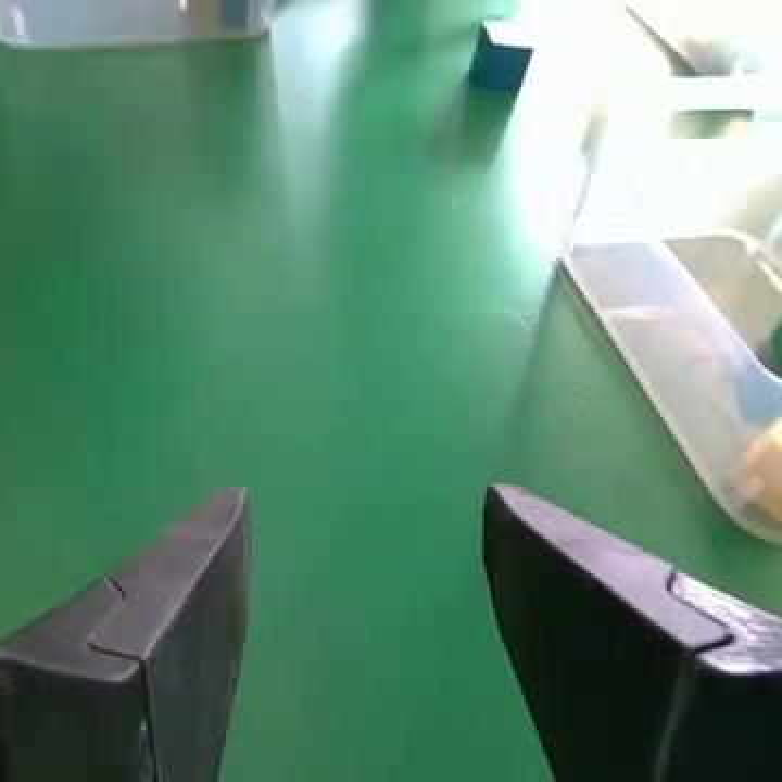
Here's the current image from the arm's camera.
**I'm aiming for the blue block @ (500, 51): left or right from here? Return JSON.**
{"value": "right"}

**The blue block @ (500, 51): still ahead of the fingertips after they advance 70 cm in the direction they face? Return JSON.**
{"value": false}

